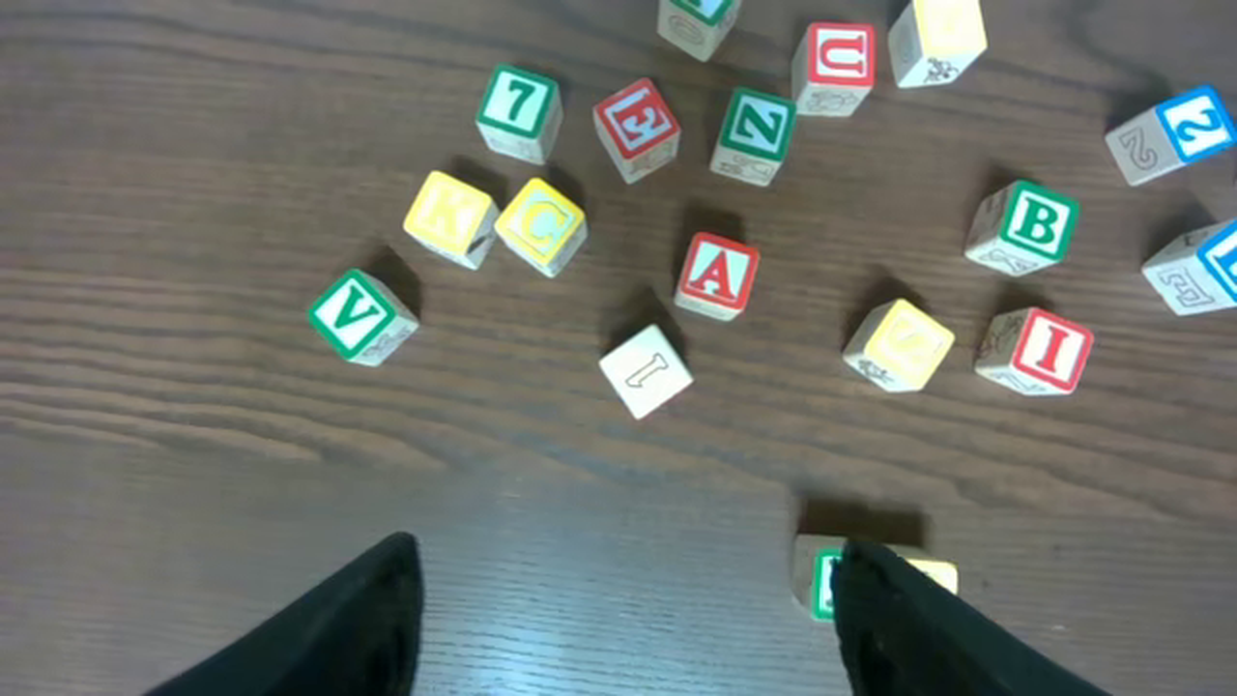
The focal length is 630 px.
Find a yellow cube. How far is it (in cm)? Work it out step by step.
Location: (453, 213)
Edges: (439, 251), (471, 187)
Size in pixels = √((471 − 439)² + (251 − 187)²) = 72 px
True size ≈ 3.1 cm
Depth = focal length × true size ÷ size in pixels = 630 × 3.1 ÷ 72 = 27.1 cm
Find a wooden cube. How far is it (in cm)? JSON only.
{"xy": [1033, 356], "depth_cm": 26.9}
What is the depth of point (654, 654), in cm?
28.5
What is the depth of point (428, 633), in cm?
28.5
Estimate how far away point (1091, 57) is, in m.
0.315
